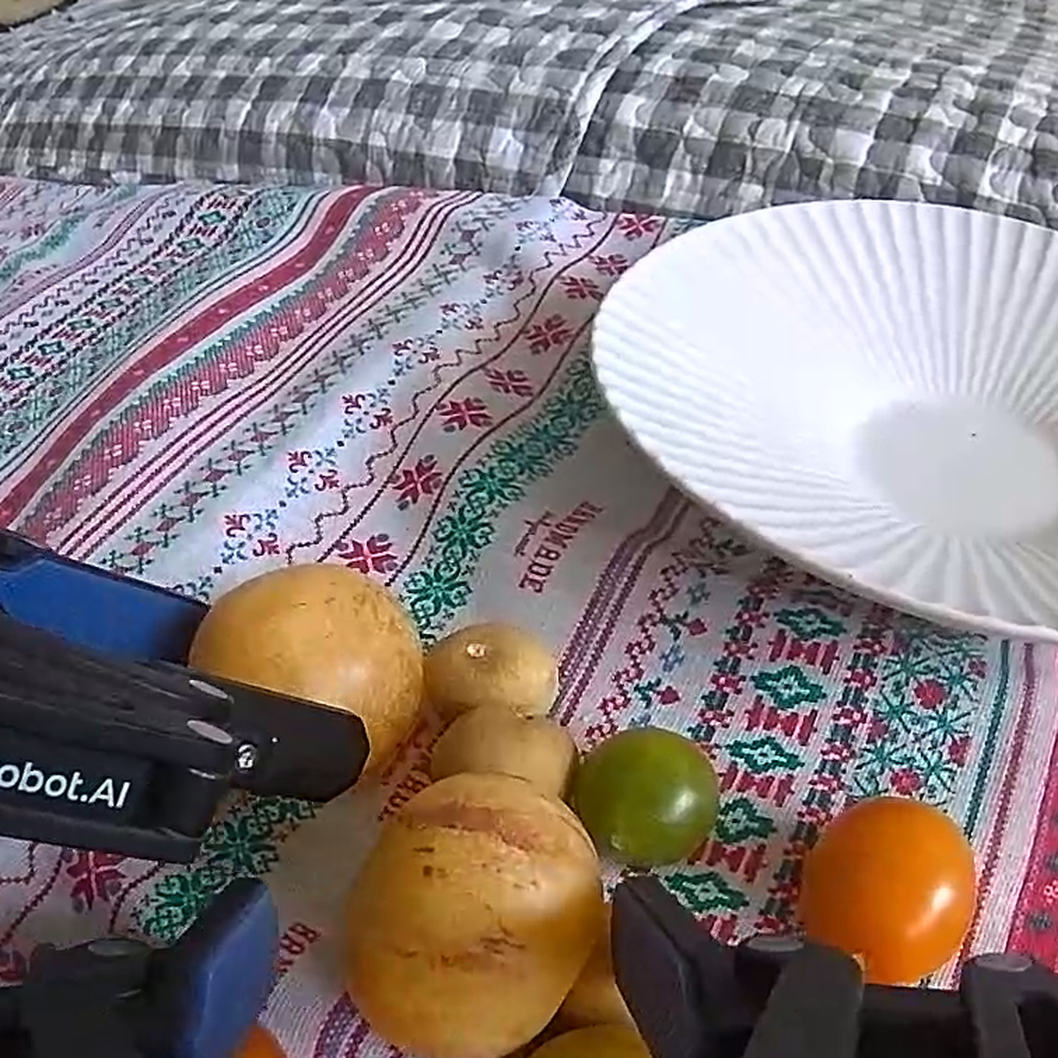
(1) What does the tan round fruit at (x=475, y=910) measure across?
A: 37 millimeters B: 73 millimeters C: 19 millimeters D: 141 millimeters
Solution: A
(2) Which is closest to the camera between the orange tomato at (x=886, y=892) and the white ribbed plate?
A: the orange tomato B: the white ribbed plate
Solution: A
